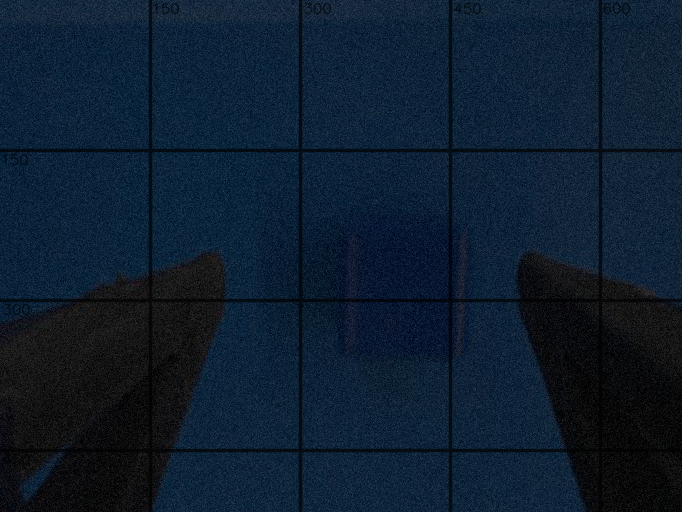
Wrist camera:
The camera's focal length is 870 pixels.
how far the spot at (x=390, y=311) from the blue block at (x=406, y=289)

Around 0.8 centimetres.

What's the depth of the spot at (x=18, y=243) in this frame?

The depth is 30.4 centimetres.

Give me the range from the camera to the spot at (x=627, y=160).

It's roughly 29.6 centimetres from the lens.

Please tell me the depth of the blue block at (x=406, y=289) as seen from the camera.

Around 26.5 centimetres.

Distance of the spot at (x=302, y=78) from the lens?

Estimated at 29.5 centimetres.

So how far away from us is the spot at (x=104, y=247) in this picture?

Maybe 30.3 centimetres.

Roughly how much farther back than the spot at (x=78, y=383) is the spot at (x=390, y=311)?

By about 16.1 centimetres.

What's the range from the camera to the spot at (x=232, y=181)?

It's 29.9 centimetres away.

